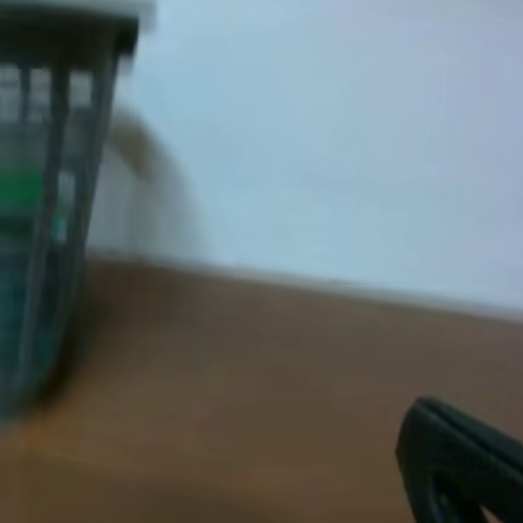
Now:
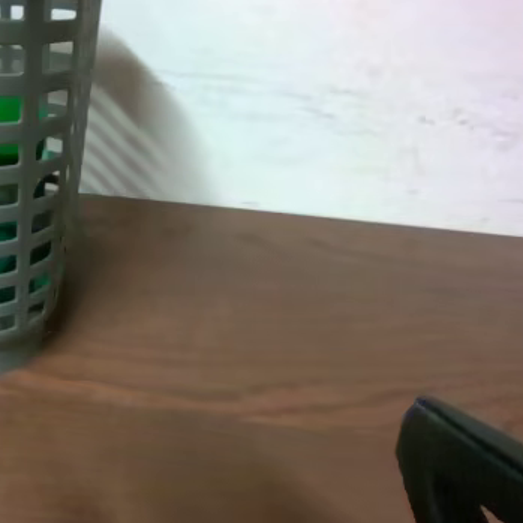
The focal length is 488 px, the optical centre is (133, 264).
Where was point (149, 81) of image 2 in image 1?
[156, 148]
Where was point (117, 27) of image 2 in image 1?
[129, 97]
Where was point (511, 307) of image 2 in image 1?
[500, 385]
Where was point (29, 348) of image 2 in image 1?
[26, 405]
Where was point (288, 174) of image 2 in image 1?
[285, 241]
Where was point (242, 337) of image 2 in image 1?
[235, 404]
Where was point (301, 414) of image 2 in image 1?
[291, 486]
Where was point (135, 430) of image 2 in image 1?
[126, 495]
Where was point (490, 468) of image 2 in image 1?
on the gripper
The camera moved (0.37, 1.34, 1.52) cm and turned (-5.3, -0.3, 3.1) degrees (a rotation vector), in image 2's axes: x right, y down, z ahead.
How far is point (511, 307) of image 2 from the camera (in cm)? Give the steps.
In image 1: (500, 385)
Lens distortion: too large to triangulate
Depth: about 46.2 cm
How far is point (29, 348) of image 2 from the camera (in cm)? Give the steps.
In image 1: (26, 405)
Lens distortion: small
Without the rotation = (26, 405) rotated by (5.3, 0.3, -3.1) degrees = (37, 362)
Shift in y = 362 - 348 = 14 px
Pixels from centre = 362 - 264 = 98 px
Depth = (focal length * move down - pixels from centre * move ahead) / shift = (488 * 1.34 - 98 * 1.52) / 14 = (653.92 - 148.96) / 14 = 504.96 / 14 = 36.1 cm
